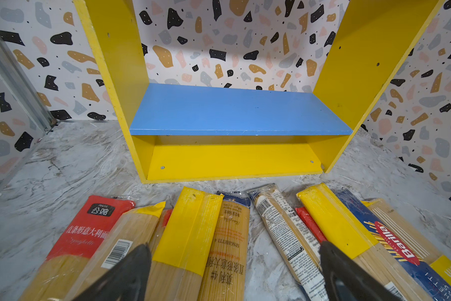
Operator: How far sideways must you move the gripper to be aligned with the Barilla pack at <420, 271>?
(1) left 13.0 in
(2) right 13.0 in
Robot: 2
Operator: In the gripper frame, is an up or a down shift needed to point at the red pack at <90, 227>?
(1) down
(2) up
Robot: 1
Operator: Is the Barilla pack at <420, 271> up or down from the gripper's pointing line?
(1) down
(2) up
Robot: 1
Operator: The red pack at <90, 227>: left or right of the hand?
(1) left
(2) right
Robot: 1
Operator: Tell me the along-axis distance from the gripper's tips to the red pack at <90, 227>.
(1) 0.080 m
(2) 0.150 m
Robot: 2
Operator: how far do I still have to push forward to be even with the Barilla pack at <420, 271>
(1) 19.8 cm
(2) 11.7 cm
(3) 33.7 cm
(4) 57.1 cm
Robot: 2
